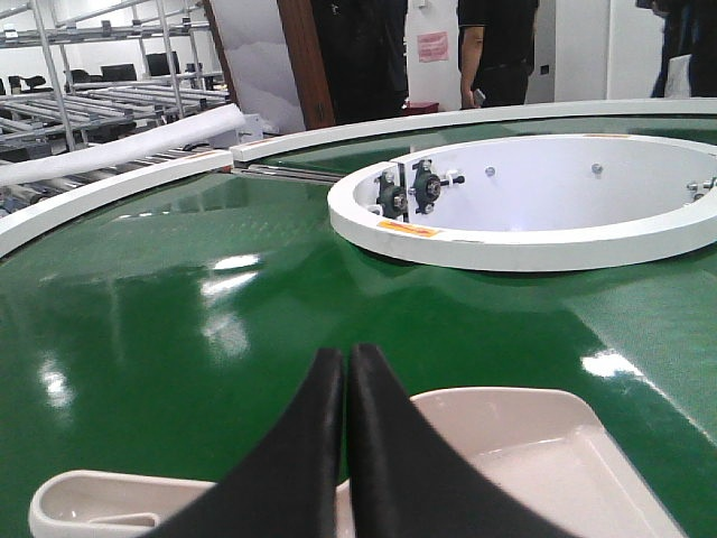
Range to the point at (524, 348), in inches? 17.9 in
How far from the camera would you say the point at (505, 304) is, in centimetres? 52.8 cm
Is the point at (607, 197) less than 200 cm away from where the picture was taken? yes
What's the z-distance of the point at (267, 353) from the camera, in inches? 19.4 in
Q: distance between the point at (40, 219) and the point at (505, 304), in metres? 0.787 m
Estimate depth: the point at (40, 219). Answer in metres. 0.937 m
